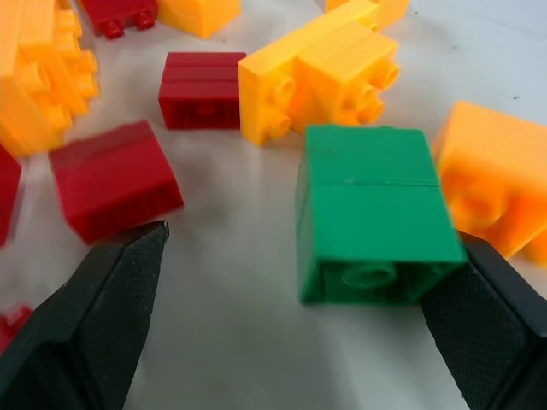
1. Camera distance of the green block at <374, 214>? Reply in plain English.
The green block at <374, 214> has a depth from the camera of 7.5cm.
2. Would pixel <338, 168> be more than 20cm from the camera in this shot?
No.
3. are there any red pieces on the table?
yes, several
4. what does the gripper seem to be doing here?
picking up a toy building block
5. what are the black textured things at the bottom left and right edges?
they're the fingers of the gripper.
